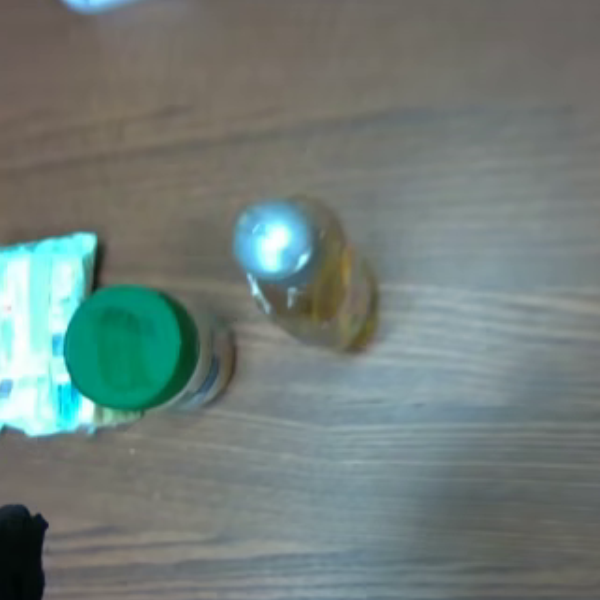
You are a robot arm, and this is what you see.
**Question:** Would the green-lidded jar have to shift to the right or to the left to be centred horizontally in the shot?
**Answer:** right

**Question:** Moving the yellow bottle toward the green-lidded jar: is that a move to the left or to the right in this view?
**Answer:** left

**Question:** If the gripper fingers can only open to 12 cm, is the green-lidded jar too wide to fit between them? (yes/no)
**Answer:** no

